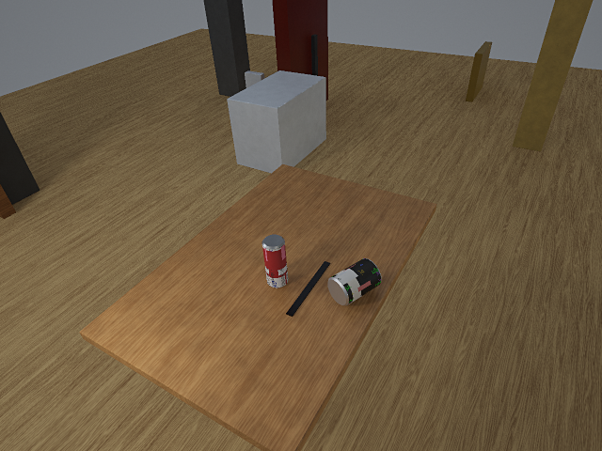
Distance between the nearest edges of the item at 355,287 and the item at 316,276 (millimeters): 47 millimetres
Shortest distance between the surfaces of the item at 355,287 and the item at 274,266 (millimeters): 106 millimetres
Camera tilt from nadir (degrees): 52°
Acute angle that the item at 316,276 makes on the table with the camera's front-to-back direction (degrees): 31°
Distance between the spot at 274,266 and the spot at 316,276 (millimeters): 129 millimetres
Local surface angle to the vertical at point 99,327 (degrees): 90°
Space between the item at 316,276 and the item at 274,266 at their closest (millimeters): 47 millimetres
